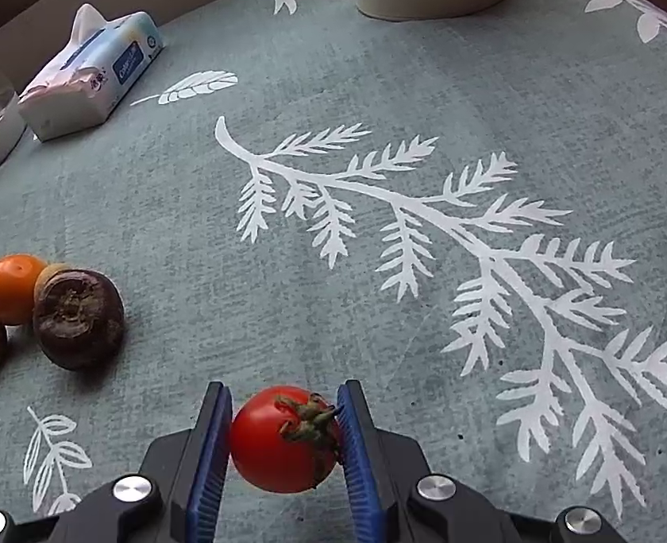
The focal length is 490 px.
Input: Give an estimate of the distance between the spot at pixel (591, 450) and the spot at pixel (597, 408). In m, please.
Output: Roughly 0.013 m.
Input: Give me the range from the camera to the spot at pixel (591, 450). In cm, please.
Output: 11.6 cm or so.
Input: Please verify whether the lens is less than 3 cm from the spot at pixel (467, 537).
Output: No.
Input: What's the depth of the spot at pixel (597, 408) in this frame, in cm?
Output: Maybe 12.3 cm.
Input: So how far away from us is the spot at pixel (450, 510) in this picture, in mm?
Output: About 74 mm.
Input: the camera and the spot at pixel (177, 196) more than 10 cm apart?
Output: Yes.
